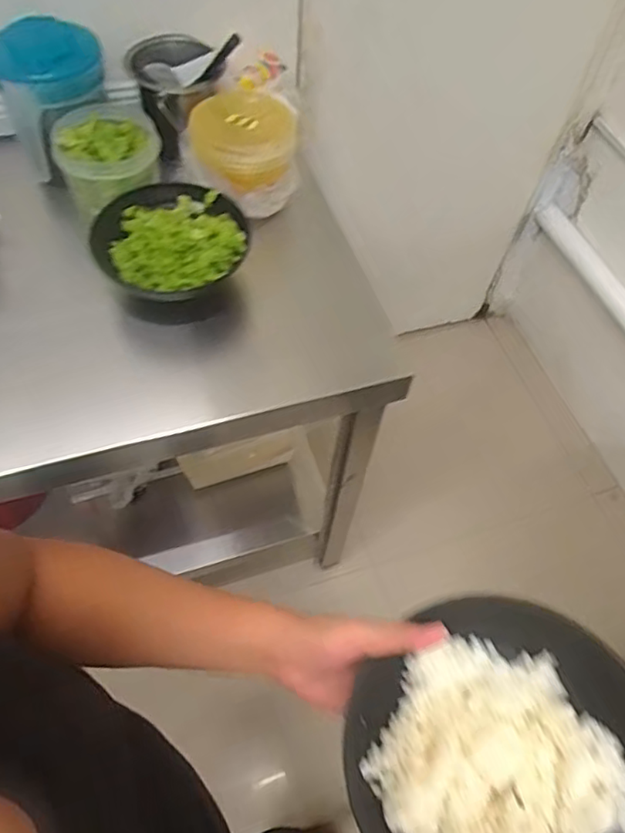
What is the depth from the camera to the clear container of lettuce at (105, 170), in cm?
78.3
